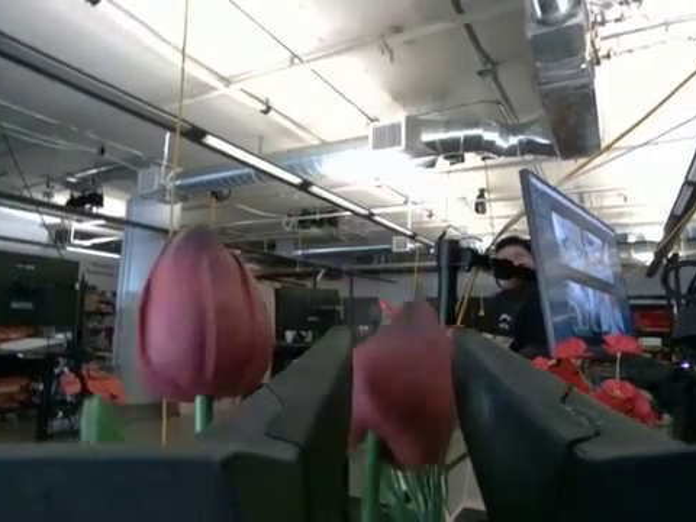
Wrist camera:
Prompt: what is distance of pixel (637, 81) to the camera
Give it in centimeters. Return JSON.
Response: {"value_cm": 297.3}

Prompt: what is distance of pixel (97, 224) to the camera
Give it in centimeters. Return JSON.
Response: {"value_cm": 528.6}

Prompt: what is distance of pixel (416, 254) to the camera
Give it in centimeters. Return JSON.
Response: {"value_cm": 535.5}

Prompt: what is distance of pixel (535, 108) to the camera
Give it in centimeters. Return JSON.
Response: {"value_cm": 363.9}

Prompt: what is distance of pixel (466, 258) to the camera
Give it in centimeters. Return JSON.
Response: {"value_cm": 119.0}

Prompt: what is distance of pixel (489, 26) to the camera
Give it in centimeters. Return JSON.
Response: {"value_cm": 292.1}

